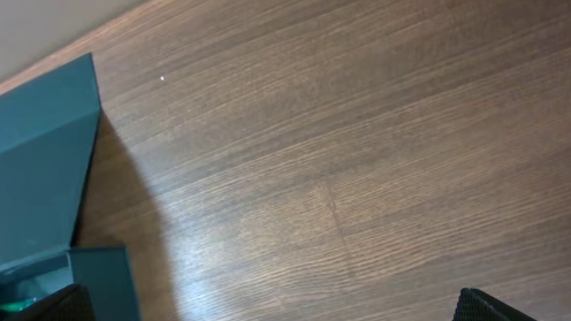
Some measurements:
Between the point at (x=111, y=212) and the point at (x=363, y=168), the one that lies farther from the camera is the point at (x=111, y=212).
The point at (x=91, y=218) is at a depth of 416 millimetres.
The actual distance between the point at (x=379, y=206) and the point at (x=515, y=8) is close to 219 millimetres.
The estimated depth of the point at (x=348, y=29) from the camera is 381 millimetres.
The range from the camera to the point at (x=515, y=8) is 347 millimetres.
